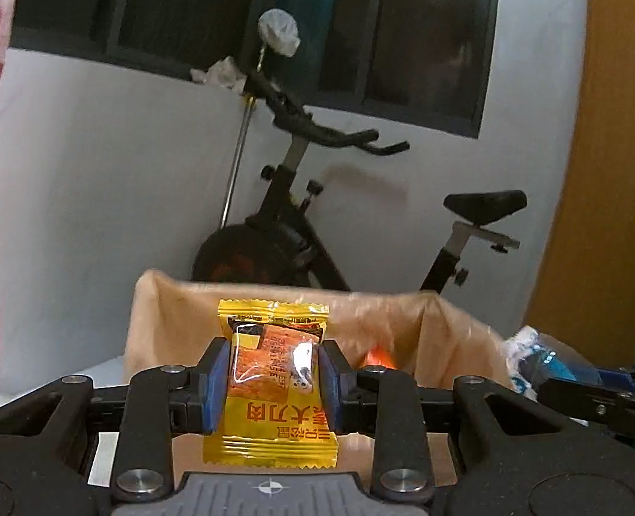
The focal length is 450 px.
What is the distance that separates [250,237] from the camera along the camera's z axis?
4.820 feet

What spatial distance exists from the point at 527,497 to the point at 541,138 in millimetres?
1474

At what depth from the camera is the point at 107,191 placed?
1.220 meters

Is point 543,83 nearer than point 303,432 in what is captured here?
No

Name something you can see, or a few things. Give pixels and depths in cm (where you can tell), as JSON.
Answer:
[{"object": "black exercise bike", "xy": [286, 220], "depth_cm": 142.9}, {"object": "open brown paper bag", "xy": [161, 318]}, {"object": "yellow snack packet", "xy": [271, 414], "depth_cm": 13.7}]

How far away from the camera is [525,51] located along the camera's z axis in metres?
1.264

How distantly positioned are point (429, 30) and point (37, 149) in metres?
1.400

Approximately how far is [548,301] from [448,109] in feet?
2.978

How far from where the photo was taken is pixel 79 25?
3.639 ft

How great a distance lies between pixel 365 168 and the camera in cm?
156.8

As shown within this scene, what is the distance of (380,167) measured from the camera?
5.066 ft

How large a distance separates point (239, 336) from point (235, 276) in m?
1.401

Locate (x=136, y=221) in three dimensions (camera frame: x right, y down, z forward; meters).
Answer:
(-0.585, -0.117, 1.360)

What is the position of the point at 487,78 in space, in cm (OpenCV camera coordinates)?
(58.5, -59.2, 134.2)

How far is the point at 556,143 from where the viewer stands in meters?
1.260

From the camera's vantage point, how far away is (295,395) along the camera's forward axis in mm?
139

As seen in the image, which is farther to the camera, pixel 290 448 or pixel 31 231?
pixel 31 231

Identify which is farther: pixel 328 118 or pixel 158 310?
pixel 328 118
